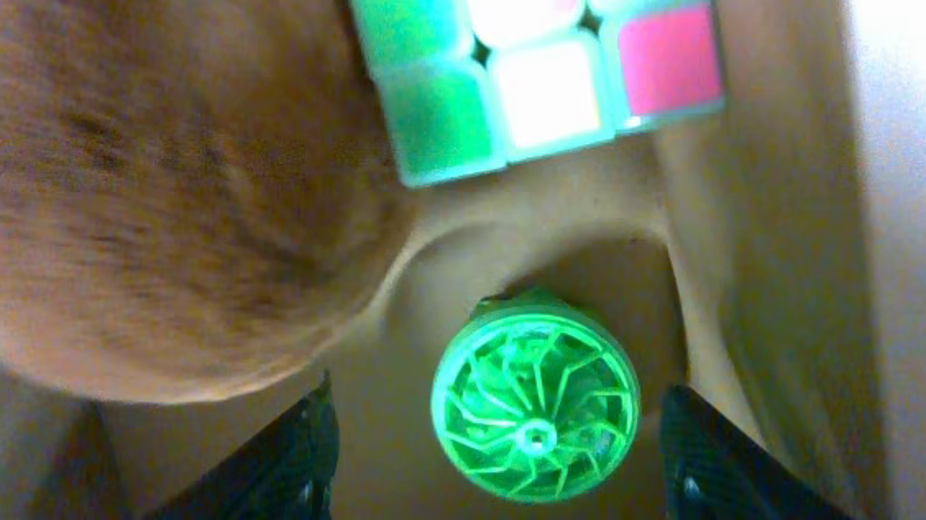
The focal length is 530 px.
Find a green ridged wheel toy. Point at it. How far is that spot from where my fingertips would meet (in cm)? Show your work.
Where the fingertips would meet: pixel (483, 418), depth ≈ 9.5 cm
Green ridged wheel toy: pixel (534, 394), depth ≈ 12.6 cm
Forward = object depth − fingertip depth = 12.6 − 9.5 = 3.1 cm
Right of the fingertips ≈ 1.2 cm
Down from the fingertips ≈ 0.6 cm
Total distance = √(forward² + right² + down²) = √(3.1² + 1.2² + 0.6²) = 3.4 cm
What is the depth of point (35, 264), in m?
0.068
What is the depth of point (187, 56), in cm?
6.9
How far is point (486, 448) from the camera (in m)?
0.128
